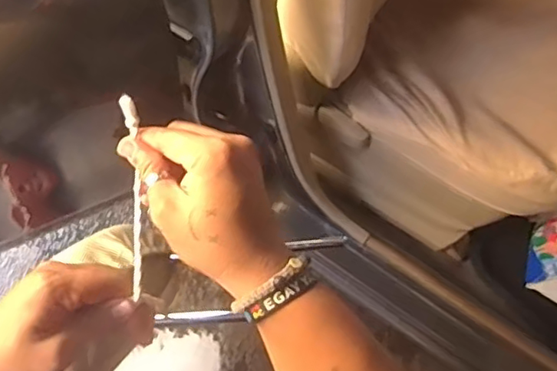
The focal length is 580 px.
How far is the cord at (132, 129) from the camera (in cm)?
40.6
